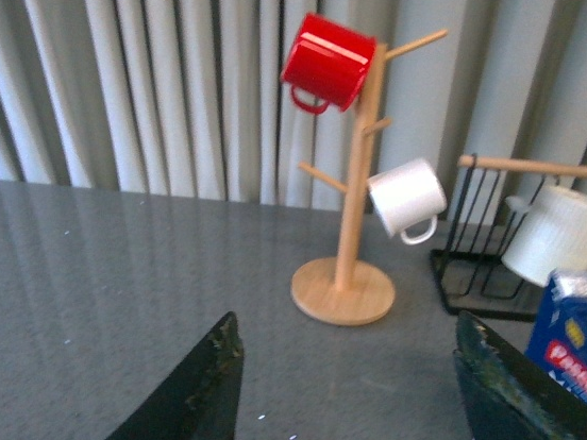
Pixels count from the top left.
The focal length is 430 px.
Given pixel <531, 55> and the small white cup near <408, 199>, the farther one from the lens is pixel <531, 55>.
